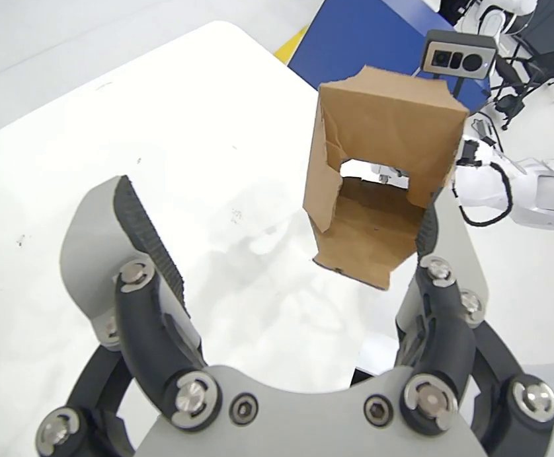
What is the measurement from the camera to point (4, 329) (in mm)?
351

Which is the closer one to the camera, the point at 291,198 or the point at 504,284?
the point at 291,198

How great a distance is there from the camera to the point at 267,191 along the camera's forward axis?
556mm

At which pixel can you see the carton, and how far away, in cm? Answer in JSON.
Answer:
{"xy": [385, 131], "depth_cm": 17.1}

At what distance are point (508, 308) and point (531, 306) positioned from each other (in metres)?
0.278

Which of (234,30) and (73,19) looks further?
(73,19)

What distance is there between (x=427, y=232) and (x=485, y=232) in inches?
101.60

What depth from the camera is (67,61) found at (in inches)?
49.94

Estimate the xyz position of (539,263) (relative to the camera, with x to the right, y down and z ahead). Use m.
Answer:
(2.086, 0.301, 2.325)

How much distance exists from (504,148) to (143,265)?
3.425m

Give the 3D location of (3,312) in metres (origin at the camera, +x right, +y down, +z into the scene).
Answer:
(-0.287, 0.088, 0.355)

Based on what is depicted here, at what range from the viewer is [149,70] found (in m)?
0.549

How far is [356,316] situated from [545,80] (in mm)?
3428

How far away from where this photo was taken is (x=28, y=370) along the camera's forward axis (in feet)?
1.142

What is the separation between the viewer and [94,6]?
141.9 centimetres

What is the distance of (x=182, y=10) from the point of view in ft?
5.384

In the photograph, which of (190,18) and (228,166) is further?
(190,18)

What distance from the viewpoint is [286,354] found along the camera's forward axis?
464mm
